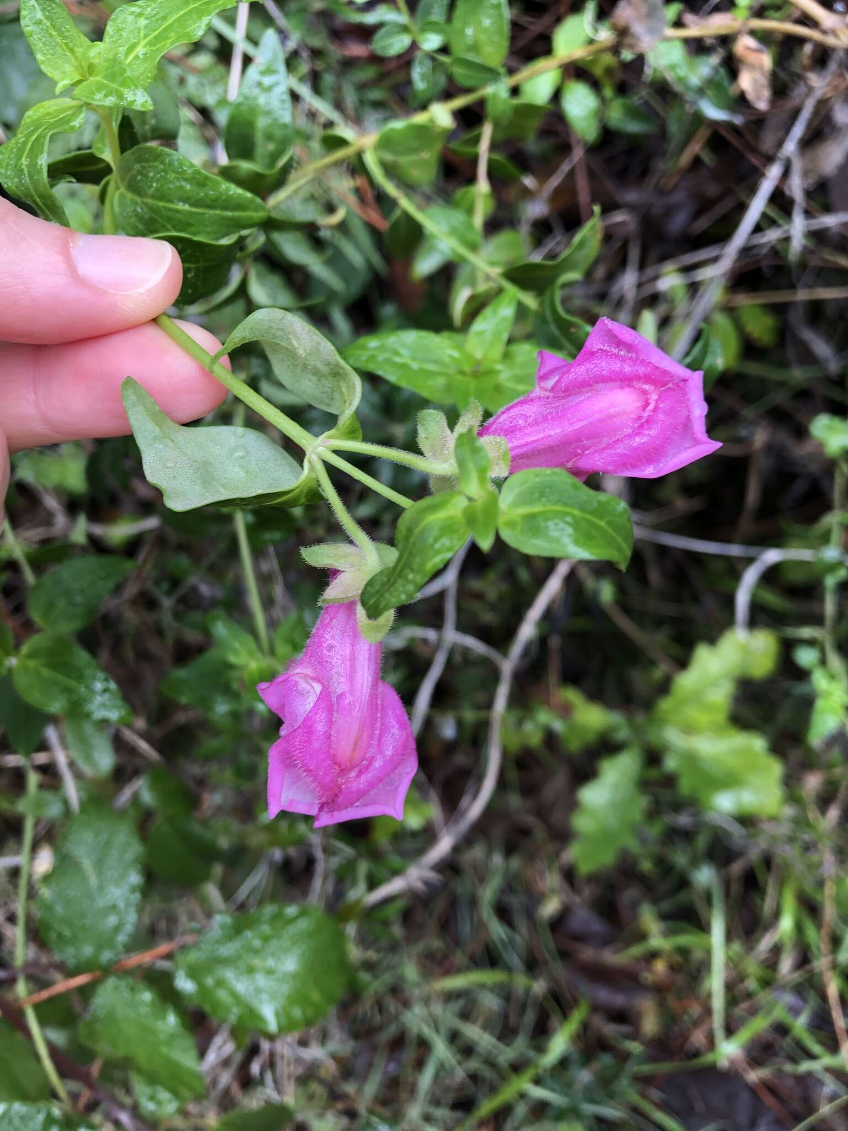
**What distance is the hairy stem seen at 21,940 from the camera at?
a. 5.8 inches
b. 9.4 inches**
b.

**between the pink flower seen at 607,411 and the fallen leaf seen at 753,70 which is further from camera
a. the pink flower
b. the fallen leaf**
b.

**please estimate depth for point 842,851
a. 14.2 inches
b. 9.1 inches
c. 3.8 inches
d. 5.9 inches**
a.

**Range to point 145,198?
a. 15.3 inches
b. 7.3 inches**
b.

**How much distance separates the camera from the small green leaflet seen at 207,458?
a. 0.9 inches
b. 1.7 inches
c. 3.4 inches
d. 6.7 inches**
d.

